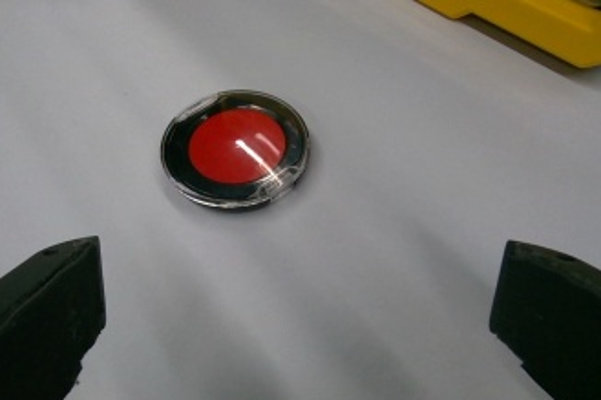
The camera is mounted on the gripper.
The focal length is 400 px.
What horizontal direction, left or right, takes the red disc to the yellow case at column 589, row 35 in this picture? Right.
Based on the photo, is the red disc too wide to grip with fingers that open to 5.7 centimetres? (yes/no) No.
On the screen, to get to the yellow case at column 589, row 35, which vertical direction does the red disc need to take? Up.
